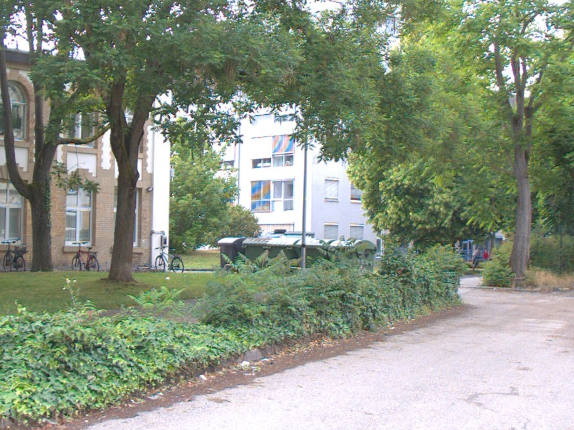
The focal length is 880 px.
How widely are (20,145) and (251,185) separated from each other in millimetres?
35073

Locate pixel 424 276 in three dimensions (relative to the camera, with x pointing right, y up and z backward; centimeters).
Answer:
(285, -123, -1868)

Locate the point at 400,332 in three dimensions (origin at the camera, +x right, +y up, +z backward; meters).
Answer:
(1.83, -1.83, -14.44)

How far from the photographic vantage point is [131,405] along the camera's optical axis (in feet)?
23.3

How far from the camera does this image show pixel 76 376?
6.84 meters

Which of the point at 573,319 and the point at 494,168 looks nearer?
the point at 573,319

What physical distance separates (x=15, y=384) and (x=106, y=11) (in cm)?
597

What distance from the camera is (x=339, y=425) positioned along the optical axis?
6.89m

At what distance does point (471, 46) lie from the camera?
27.5 m

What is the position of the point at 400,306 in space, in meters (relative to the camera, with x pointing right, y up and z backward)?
(2.12, -1.63, -16.70)

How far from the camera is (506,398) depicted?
8.52 metres

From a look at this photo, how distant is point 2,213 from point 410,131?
1956 cm

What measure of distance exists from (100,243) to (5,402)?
28.3m

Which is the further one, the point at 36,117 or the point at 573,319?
the point at 36,117

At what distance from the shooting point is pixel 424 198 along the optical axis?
4620 centimetres

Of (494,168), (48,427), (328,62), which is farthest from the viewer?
(494,168)

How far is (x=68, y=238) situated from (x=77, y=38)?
23539 millimetres

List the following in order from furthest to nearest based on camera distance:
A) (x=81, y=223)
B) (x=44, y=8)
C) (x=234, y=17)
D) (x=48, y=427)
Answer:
(x=81, y=223) > (x=234, y=17) > (x=44, y=8) > (x=48, y=427)

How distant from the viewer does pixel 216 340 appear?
380 inches

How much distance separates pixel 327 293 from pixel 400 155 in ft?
14.0

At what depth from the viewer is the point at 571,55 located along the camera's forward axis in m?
33.3

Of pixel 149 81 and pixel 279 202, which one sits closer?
pixel 149 81

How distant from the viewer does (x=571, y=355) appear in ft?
41.6
